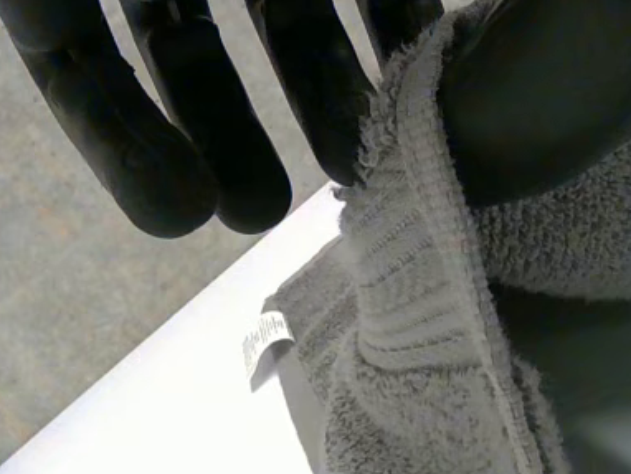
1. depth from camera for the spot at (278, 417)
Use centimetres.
43.6cm.
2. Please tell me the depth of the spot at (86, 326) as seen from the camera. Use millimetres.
677mm.
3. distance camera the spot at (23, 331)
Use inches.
26.0in.
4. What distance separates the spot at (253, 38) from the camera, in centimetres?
69.0cm.
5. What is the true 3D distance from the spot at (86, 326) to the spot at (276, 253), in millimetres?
210mm.
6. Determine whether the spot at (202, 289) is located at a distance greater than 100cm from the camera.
No.
